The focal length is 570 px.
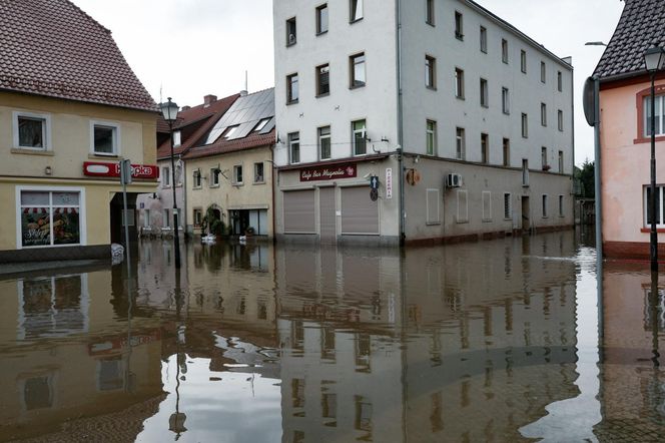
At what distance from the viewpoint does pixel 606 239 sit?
17.4 metres

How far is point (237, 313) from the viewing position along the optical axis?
9461 millimetres

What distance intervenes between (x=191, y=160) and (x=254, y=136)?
21.4ft

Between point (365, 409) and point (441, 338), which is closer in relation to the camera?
point (365, 409)

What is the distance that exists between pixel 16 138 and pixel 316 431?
1757cm

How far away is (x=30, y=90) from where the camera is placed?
18.1 m

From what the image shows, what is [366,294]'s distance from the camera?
448 inches

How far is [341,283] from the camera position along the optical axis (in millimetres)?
13281

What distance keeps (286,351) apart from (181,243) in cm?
2898

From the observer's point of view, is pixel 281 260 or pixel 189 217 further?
pixel 189 217

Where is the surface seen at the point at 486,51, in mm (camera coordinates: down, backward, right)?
(-9594, -32469, 8688)

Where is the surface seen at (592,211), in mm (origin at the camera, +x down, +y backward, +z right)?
(-854, -51562, 23326)

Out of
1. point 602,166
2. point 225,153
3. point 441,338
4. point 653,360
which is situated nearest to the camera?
point 653,360

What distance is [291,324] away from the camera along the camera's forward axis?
8.41m

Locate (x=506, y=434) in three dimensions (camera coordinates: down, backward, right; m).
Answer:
(1.54, -4.16, 1.26)

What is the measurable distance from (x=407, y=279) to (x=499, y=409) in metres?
9.20

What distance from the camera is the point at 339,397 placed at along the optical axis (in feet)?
16.6

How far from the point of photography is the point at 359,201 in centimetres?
2714

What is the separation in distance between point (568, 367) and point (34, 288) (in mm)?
11951

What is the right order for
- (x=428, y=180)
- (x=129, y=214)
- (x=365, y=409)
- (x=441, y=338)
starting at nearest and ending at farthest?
(x=365, y=409), (x=441, y=338), (x=129, y=214), (x=428, y=180)

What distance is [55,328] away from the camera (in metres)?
8.35

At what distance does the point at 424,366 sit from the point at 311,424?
191 centimetres
